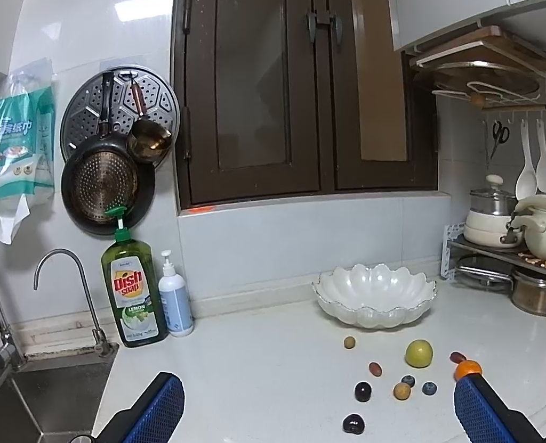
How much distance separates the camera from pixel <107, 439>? 0.067 m
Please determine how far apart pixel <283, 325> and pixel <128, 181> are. 0.455 m
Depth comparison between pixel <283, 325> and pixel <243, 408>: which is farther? pixel <283, 325>
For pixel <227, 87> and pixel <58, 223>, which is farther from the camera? pixel <227, 87>
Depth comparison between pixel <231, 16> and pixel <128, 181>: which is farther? pixel <231, 16>
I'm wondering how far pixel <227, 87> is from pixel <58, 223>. 0.519 m
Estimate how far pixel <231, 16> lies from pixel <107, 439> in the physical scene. 0.914 m
